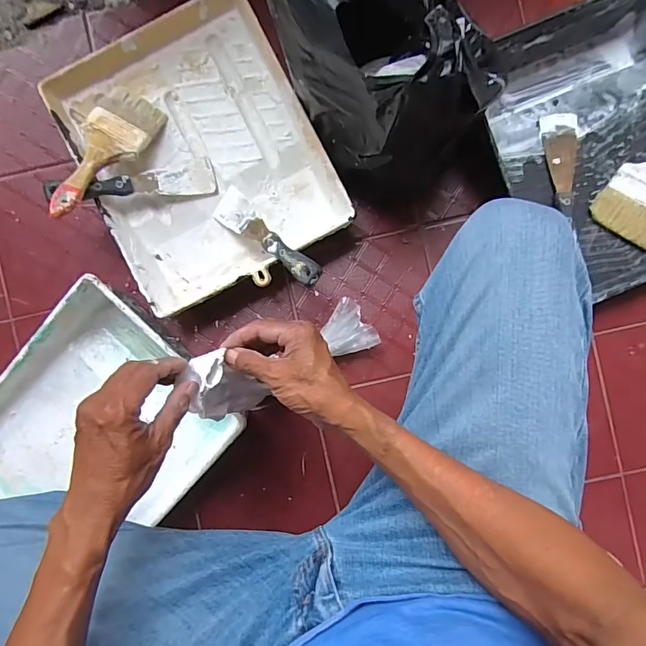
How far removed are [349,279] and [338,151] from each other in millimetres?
167

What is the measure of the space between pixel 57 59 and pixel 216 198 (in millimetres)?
310

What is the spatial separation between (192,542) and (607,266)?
2.028ft

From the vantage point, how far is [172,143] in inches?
24.71

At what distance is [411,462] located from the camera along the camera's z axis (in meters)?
0.315

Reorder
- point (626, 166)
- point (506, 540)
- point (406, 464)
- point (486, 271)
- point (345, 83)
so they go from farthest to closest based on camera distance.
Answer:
point (626, 166) → point (345, 83) → point (486, 271) → point (406, 464) → point (506, 540)

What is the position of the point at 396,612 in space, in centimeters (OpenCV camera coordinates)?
(5.2, 20.3, 28.9)

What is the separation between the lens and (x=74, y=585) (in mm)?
284

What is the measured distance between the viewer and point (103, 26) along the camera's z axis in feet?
2.235

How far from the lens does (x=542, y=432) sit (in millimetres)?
331

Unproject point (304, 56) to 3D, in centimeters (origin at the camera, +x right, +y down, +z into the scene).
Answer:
(-1.9, -27.1, 48.2)

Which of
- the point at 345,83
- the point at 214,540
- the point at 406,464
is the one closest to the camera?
the point at 406,464

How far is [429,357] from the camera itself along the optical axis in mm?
389

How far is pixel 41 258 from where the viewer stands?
0.655m

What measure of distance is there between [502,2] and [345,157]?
34.1cm

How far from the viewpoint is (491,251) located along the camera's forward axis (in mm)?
364

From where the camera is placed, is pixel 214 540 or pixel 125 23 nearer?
pixel 214 540

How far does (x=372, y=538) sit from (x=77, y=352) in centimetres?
48.4

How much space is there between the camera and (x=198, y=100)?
62.7 cm

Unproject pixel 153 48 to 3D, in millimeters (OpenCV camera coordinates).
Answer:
(-220, -354, 616)

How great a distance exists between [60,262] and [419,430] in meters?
0.572

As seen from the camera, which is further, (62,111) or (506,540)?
(62,111)

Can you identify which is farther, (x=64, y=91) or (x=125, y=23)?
(x=125, y=23)
